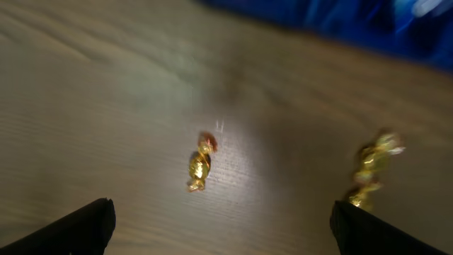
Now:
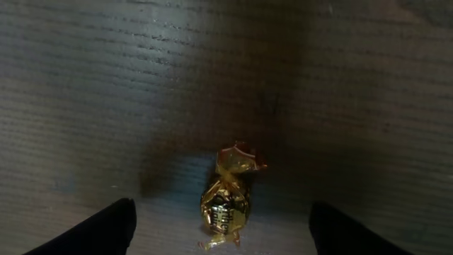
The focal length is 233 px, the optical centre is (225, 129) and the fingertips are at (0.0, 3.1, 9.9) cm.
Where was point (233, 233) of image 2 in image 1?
[204, 179]
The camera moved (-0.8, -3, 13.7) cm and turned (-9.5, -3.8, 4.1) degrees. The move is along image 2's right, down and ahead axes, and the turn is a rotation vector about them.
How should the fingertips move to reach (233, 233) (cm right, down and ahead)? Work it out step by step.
Same point in image 1: (204, 179)
Lens distortion: small
Corrected for the turn = (204, 179) rotated by (9.5, 3.8, -4.1) degrees = (222, 140)
Shift in y = 140 − 233 = -93 px
Pixels from centre = 140 − 129 = 11 px
Depth = (focal length × move down − pixels from centre × move ahead) ÷ shift = (233 × (-3) − 11 × 13.7) ÷ (-93) = (-699 − 150.7) ÷ (-93) = -849.7 ÷ (-93) = 9.1 cm
Right of the camera = (x − centre x) × depth ÷ focal length = (233 − 225) × 9.1 ÷ 233 = 0.3 cm
Down from the camera = (y − centre y) × depth ÷ focal length = (233 − 129) × 9.1 ÷ 233 = 4.1 cm
Offset = (right, down, depth) − fingertips = (0.3, 4.1, 9.1) − (0.0, 3.1, 9.9) = (0.3, 1.0, -0.8) cm
Between the fingers? yes
